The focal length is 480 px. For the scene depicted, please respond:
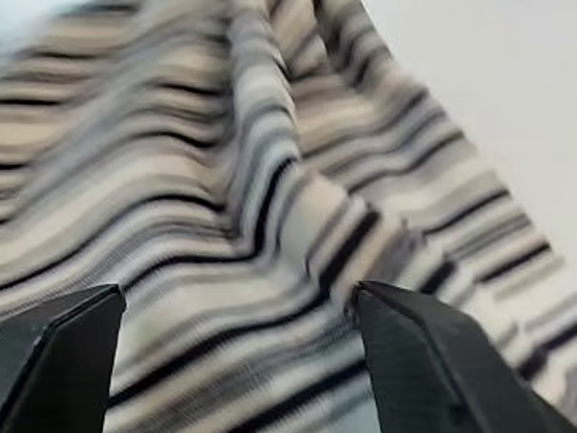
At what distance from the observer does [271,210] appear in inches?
5.01

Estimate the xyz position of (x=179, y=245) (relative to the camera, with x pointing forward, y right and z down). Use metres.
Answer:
(0.124, -0.029, 0.008)

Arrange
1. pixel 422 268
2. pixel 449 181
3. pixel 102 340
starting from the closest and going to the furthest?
1. pixel 102 340
2. pixel 422 268
3. pixel 449 181

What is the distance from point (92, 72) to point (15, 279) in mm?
86

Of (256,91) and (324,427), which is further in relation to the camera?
(256,91)

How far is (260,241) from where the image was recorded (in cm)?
12.7

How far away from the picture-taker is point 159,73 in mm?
161

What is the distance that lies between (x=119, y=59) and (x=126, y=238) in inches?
3.09

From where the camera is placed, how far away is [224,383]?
102 mm

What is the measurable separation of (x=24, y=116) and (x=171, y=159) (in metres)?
0.06

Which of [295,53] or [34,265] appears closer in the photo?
[34,265]

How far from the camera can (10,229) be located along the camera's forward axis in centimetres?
13.2

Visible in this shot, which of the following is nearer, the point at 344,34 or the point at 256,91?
the point at 256,91

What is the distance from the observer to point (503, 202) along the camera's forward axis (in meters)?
0.15

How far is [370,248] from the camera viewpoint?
118mm

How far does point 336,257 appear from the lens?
0.12 m

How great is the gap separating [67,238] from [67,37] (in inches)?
3.60

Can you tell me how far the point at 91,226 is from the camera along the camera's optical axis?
0.433ft

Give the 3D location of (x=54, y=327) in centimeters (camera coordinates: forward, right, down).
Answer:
(6.7, -3.4, 1.6)

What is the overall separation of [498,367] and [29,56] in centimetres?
18.2

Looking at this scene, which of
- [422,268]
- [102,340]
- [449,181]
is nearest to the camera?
[102,340]

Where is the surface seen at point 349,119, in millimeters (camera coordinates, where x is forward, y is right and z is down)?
(171, 20, -33)

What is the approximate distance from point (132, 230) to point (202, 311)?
0.03 meters
